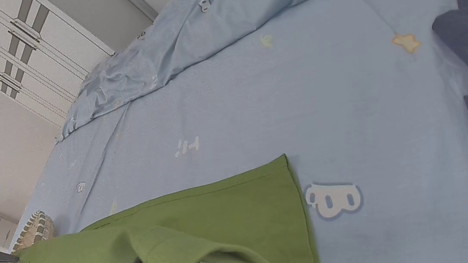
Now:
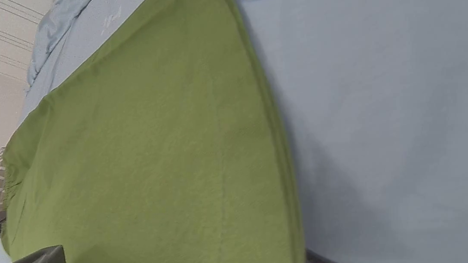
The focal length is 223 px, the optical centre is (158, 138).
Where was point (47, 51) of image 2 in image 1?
[91, 117]
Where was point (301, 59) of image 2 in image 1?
out of view
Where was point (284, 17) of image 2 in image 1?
[341, 244]
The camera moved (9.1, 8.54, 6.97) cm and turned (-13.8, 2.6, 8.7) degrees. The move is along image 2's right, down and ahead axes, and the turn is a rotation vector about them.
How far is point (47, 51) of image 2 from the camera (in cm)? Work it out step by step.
In image 1: (91, 117)
Lens distortion: too large to triangulate
Estimated depth ~ 77.7 cm
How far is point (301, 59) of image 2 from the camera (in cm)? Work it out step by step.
In image 1: out of view, so can't triangulate
Estimated depth ~ 8.1 cm
